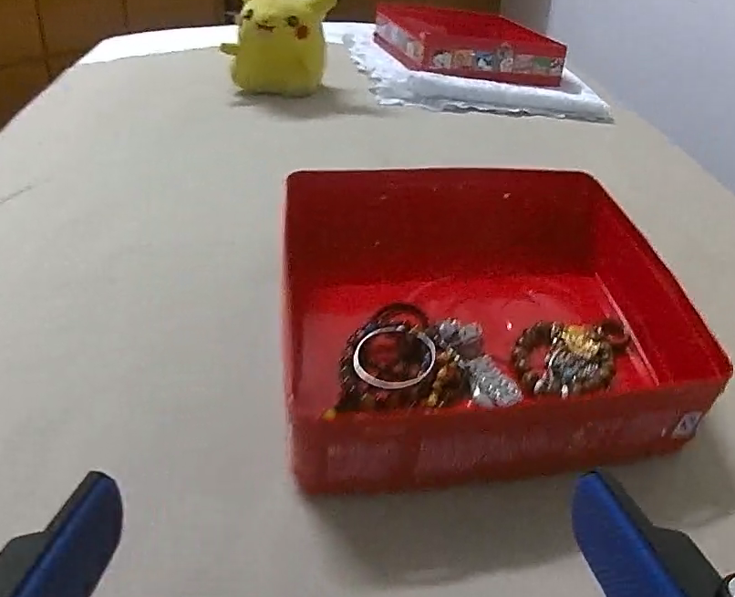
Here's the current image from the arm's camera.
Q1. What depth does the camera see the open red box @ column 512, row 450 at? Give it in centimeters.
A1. 27.0 centimeters

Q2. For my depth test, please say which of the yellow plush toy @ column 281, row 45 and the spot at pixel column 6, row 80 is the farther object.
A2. the spot at pixel column 6, row 80

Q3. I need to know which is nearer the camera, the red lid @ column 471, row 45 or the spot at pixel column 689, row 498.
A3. the spot at pixel column 689, row 498

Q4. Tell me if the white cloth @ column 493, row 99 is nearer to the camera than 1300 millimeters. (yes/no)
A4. yes

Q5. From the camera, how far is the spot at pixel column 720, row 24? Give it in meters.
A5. 1.112 meters

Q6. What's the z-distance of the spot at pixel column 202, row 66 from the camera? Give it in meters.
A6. 0.832 meters

